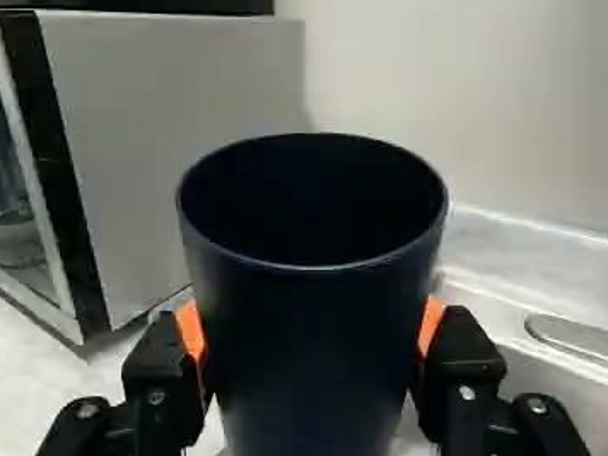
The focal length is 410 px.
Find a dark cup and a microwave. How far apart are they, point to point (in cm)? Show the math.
Dark cup: pixel (313, 231), depth ~ 15.3 cm
Microwave: pixel (50, 125), depth ~ 31.8 cm
Offset in the image plane ~ 21.9 cm
Depth offset = 31.8 - 15.3 = 16.5 cm
Straight-line distance = sqrt(offset in the image plane**2 + depth offset**2) = sqrt(21.9**2 + 16.5**2) = 27.4 cm
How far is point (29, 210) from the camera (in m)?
0.344
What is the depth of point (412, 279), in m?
0.096
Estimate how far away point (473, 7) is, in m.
0.491
